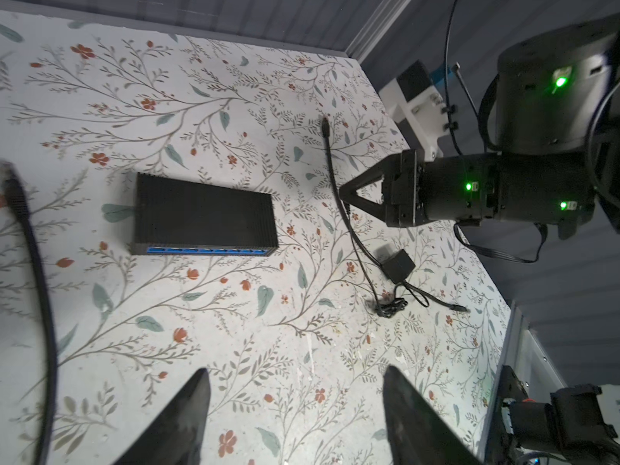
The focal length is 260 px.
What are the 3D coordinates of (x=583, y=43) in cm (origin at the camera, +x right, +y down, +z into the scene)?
(15.7, -10.2, 15.9)

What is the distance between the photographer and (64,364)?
177 millimetres

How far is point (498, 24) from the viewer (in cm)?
54.1

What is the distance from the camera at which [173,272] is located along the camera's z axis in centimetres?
24.3

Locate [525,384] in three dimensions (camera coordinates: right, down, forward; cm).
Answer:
(43.6, 28.9, 55.4)

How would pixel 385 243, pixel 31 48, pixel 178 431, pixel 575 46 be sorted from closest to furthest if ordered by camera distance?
1. pixel 178 431
2. pixel 575 46
3. pixel 31 48
4. pixel 385 243

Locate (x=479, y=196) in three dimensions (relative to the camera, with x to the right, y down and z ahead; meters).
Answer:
(0.142, -0.028, 0.228)

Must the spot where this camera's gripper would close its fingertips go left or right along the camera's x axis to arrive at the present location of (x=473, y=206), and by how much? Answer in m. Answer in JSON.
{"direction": "right", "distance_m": 0.146}

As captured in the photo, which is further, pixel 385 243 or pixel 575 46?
pixel 385 243

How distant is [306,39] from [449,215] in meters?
0.536

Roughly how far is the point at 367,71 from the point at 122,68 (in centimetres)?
62.7

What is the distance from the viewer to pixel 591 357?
24.74 inches

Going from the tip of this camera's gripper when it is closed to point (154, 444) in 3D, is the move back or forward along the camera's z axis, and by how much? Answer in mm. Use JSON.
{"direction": "back", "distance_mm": 34}

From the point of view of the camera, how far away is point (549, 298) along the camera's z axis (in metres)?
0.639

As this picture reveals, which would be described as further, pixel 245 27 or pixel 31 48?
pixel 245 27

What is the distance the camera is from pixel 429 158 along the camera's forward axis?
250 mm

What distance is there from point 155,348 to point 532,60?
0.331 meters

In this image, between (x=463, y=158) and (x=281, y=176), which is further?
(x=281, y=176)

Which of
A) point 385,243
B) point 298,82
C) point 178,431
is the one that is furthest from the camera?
point 298,82

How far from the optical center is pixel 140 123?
0.909 ft

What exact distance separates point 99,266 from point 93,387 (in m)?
0.086

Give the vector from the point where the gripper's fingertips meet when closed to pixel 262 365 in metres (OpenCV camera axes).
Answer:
(-0.043, 0.074, 0.166)

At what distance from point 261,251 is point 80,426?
191 mm

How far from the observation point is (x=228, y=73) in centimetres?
38.8

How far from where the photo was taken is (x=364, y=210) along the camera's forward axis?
299 mm

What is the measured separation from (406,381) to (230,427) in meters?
0.205

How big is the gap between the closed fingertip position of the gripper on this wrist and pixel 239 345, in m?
0.180
